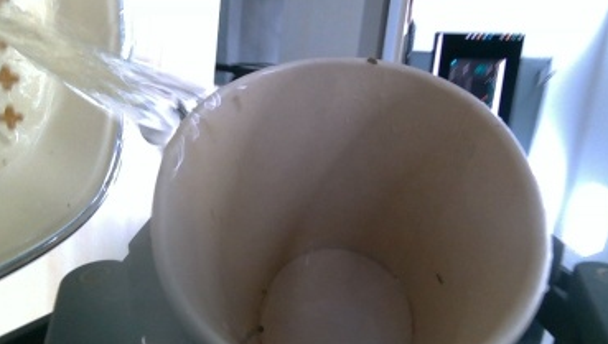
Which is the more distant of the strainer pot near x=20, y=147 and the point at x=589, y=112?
the point at x=589, y=112

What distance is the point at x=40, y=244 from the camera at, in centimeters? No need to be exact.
10 centimeters

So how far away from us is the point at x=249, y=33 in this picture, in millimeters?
1752 millimeters

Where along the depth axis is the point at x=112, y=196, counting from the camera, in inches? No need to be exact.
11 inches

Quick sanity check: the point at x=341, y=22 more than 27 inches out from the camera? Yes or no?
yes

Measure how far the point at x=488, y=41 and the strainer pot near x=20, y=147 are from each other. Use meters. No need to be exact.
1.98 meters

